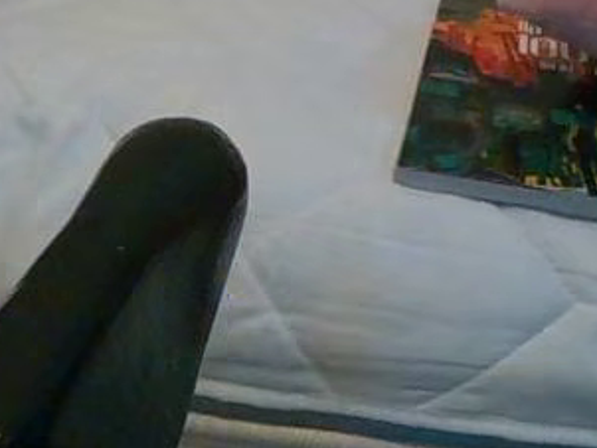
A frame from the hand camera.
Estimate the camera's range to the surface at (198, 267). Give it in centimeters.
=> 8.8 cm.
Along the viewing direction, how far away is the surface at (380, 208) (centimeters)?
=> 38.8 cm.
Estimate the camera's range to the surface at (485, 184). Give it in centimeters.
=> 37.9 cm.
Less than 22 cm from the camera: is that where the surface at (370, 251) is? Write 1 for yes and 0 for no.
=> 0
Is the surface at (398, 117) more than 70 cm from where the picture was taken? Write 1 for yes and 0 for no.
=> 0
